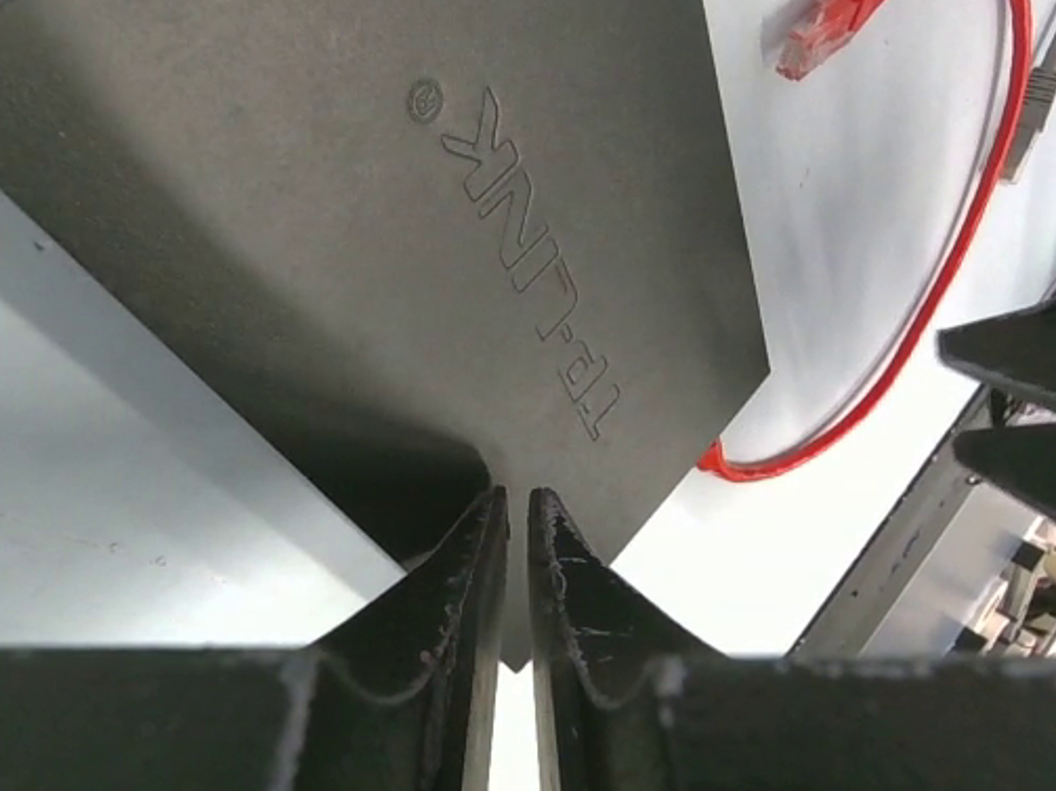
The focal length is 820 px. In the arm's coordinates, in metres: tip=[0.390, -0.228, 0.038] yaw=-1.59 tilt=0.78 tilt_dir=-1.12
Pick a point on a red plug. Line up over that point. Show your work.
Red plug: pixel (840, 11)
Where the gripper would land: (481, 488)
Offset right in the image: about 0.127 m
Offset up in the image: about 0.070 m
Image right, in the arm's axes = (cos(yaw), sin(yaw)) = (cos(-1.59), sin(-1.59)) = (-0.019, -1.000)
Image up, in the arm's axes = (-sin(yaw), cos(yaw)) = (1.000, -0.019)
Move = offset right * image right + offset up * image up = 0.127 * (-0.019, -1.000) + 0.070 * (1.000, -0.019) = (0.068, -0.128) m
New position = tip + move = (0.390, -0.228) + (0.068, -0.128) = (0.458, -0.356) m
Distance to move = sqrt(0.068^2 + (-0.128)^2) = 0.145 m
Lined up before moving (within 0.02 m)? 0.145 >= 0.02, so no
